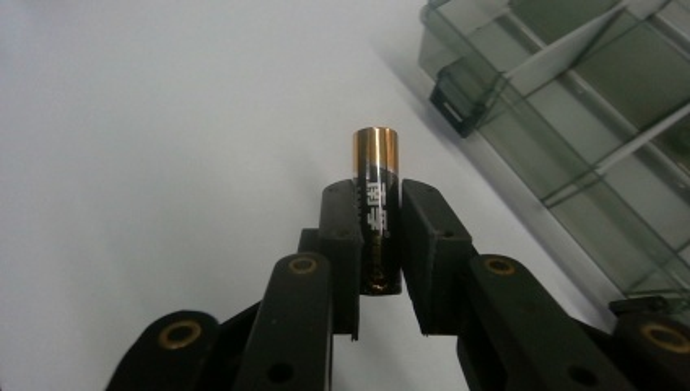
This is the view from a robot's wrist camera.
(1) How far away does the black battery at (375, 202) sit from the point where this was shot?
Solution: Depth: 9.4 cm.
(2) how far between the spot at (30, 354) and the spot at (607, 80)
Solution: It's about 29.1 cm.
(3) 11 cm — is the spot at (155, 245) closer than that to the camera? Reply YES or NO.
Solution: NO.
